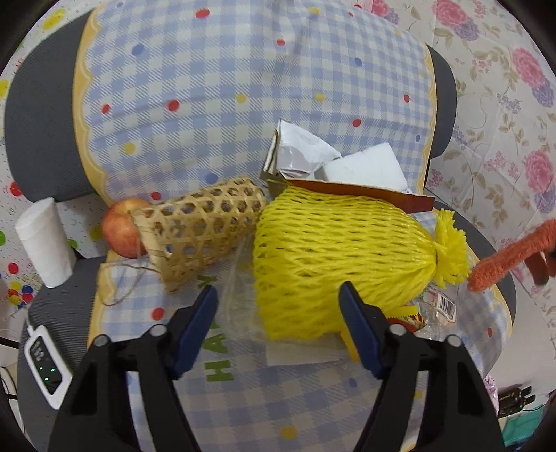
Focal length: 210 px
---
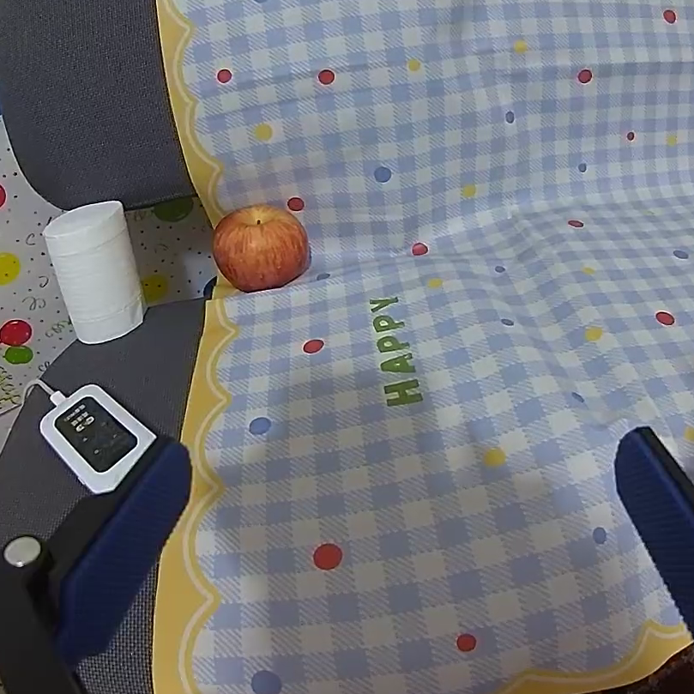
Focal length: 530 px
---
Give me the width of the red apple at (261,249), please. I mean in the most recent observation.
About 3.2 inches.
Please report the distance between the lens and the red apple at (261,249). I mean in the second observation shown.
Estimated at 16.4 inches.
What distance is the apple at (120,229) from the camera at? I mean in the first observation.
Roughly 7.7 inches.
